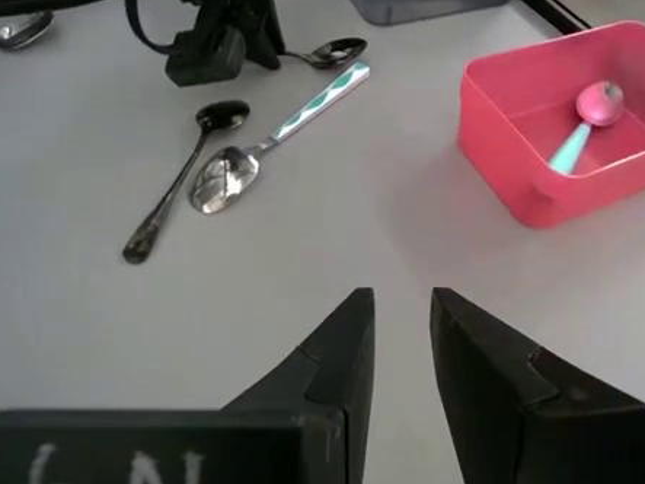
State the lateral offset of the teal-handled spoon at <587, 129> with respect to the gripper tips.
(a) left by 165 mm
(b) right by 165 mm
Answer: (b)
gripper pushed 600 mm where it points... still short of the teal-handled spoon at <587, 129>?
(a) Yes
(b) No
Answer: (b)
